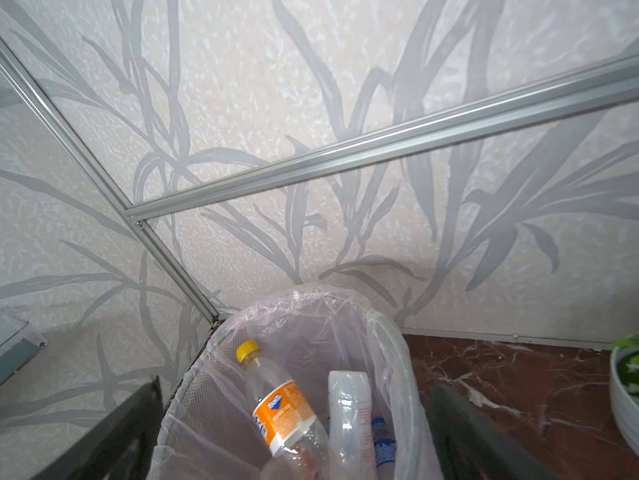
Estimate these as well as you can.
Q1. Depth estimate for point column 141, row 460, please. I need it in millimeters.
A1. 76 mm, roughly.

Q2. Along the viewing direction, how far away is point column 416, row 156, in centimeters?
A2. That's 39.1 cm.

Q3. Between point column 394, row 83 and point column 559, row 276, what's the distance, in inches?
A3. My estimate is 14.2 in.

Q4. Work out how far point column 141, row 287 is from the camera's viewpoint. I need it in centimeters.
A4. 68.6 cm.

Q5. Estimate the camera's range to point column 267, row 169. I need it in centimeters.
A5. About 43.8 cm.

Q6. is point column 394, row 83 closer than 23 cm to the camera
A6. nope

